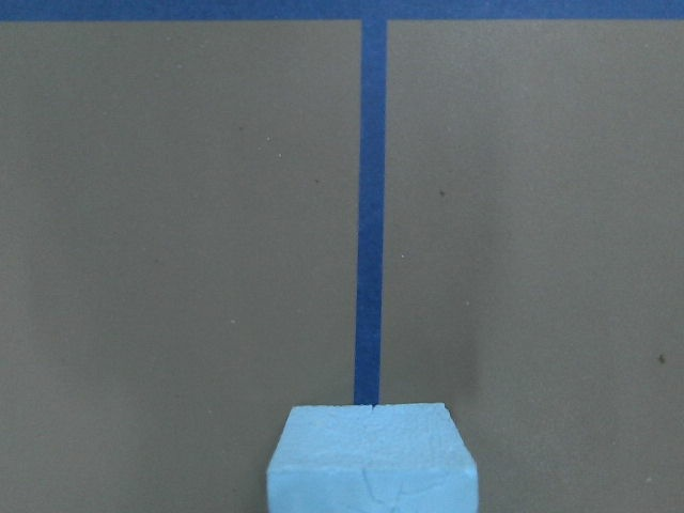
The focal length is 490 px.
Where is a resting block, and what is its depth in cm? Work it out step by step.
Pixel: (388, 459)
Endpoints: (273, 457), (471, 457)
Size in the image = 471 − 273 = 198 px
Real size ≈ 5.5 cm
Depth = focal length × real size ÷ size in the image = 490 × 5.5 ÷ 198 = 13.6 cm
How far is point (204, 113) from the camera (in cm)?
19.6
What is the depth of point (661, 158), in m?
0.191
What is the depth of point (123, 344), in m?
0.196
